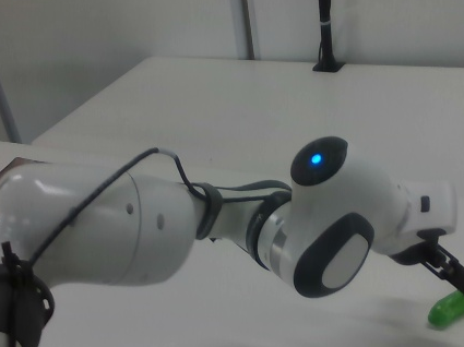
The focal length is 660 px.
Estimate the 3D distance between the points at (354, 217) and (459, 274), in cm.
20.4
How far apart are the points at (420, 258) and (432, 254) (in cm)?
1.8
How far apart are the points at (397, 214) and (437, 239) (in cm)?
10.8
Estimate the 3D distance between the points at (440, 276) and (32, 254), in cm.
55.8
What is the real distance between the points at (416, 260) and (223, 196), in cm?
26.9
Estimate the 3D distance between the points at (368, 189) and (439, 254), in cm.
19.2
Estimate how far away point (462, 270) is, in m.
0.843
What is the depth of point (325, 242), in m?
0.724
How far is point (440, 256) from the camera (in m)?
0.863
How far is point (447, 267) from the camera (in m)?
0.845
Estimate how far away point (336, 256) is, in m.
0.725
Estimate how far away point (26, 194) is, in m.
0.539
